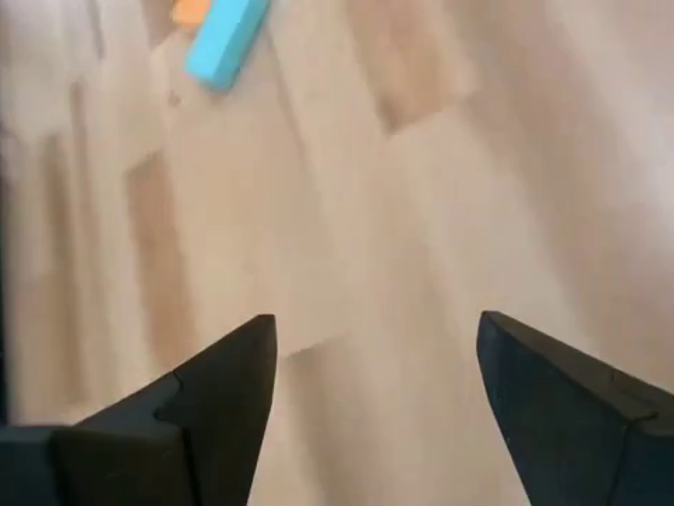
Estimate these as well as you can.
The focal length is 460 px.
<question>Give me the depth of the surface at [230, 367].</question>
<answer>Maybe 3.0 inches.</answer>
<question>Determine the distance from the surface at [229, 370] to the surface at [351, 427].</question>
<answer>roughly 5.6 inches</answer>
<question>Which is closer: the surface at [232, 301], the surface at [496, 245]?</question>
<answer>Going with the surface at [496, 245].</answer>
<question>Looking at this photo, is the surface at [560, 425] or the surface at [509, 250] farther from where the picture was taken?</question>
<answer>The surface at [509, 250] is the farther one.</answer>
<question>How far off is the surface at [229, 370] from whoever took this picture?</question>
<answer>The depth is 2.9 inches.</answer>
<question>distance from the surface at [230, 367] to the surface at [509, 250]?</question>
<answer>Somewhere around 5.5 inches.</answer>
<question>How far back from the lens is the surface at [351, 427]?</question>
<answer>About 7.9 inches.</answer>
